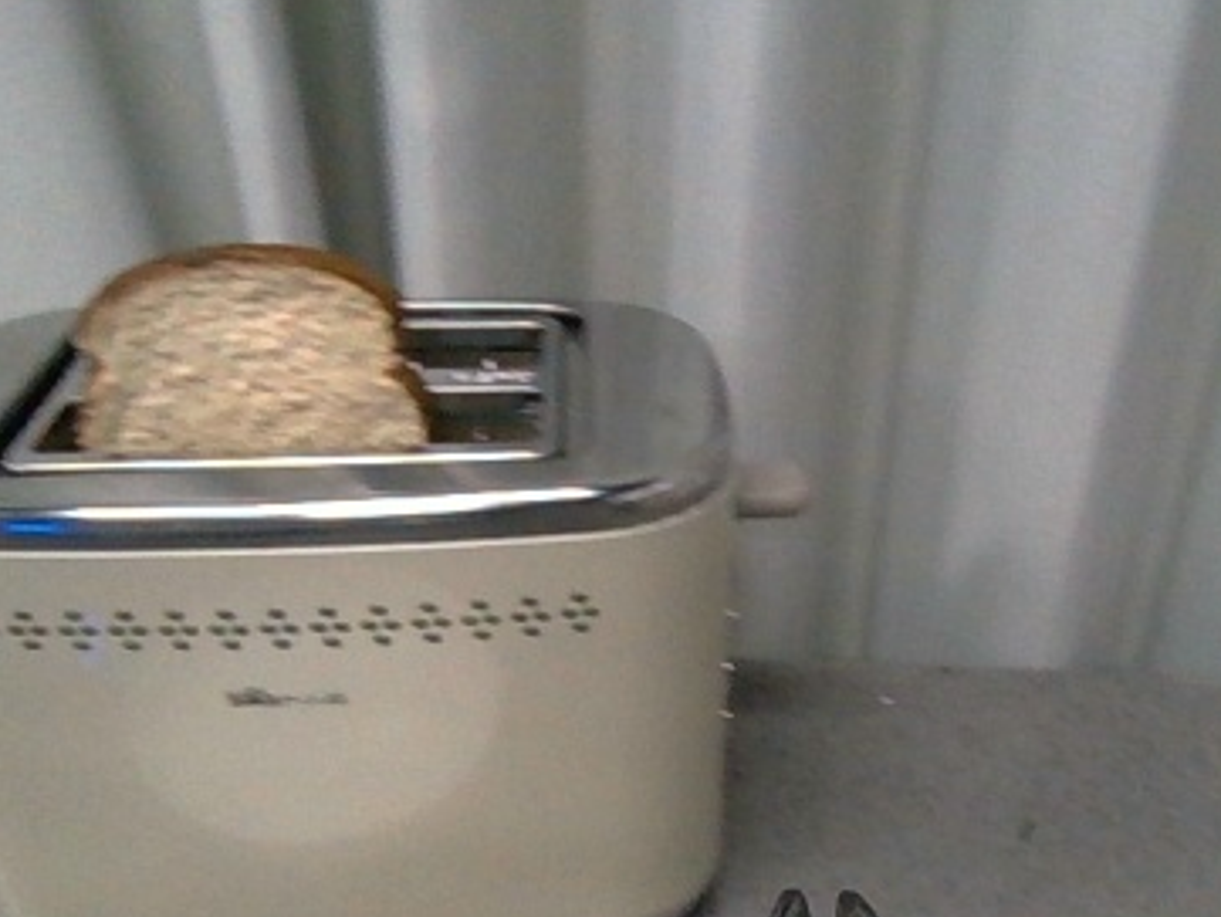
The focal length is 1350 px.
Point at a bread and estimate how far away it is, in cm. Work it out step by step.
Pixel: (241, 346)
Edge pixels: (82, 350), (397, 350)
Apparent size = 397 - 82 = 315 px
Physical size ~ 8.8 cm
Depth = focal length * physical size / apparent size = 1350 * 8.8 / 315 = 37.7 cm
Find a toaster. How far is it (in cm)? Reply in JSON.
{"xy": [262, 712], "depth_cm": 38.0}
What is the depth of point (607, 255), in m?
0.58
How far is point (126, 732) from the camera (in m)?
0.38
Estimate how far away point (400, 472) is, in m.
0.36
